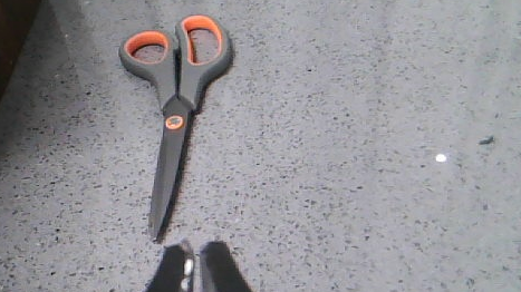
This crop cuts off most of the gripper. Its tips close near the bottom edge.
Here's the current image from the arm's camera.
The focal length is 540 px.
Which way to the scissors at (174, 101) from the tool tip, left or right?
Going by the photo, left.
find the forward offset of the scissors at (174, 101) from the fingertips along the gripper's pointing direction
Something like 22.5 centimetres.
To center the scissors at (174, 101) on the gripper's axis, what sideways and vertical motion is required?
Move the gripper 1.0 centimetres left and 2.9 centimetres down.
